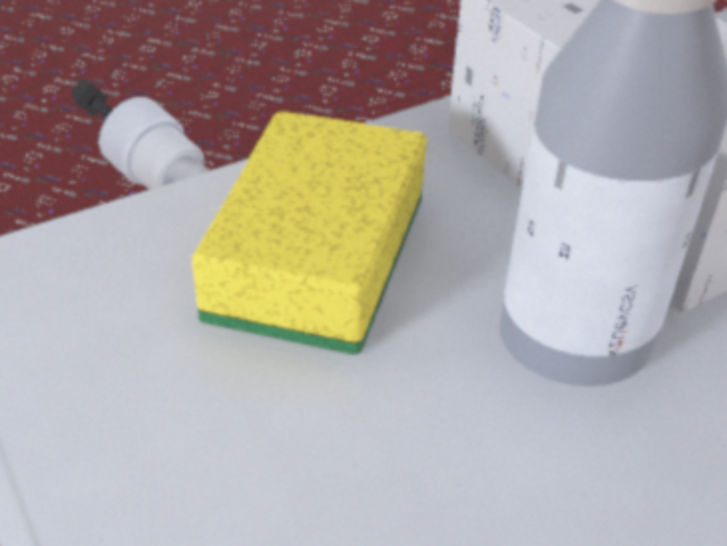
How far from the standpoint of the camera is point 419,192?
0.444 metres

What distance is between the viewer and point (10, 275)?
1.366ft

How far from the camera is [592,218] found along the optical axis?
336 millimetres

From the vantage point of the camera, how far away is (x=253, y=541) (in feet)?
1.070

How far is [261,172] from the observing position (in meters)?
0.415

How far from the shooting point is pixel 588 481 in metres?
0.350

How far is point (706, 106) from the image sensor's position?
317 millimetres
